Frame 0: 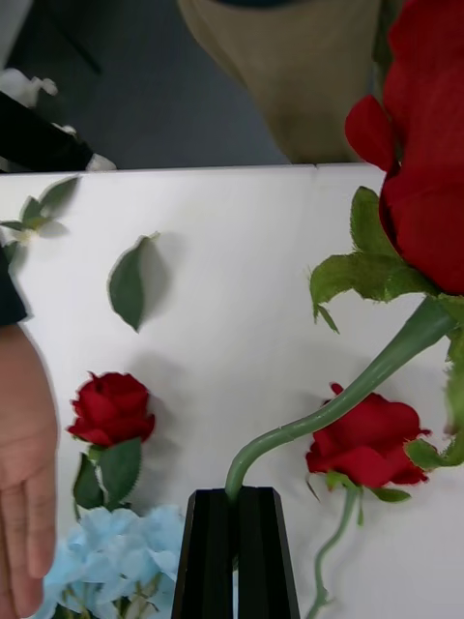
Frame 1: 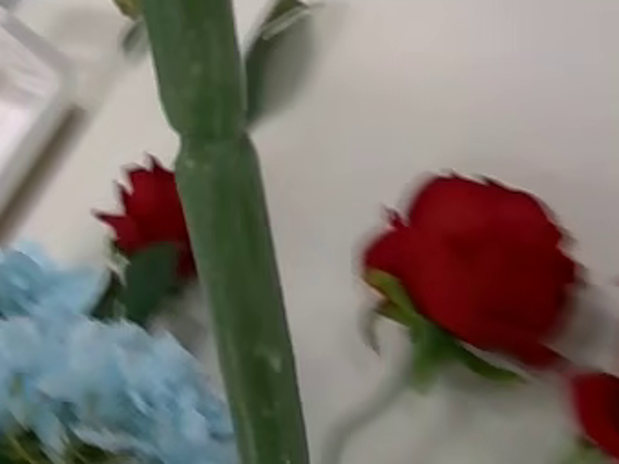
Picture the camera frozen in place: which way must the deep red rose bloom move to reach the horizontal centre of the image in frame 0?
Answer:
Right.
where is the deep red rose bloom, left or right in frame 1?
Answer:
Right.
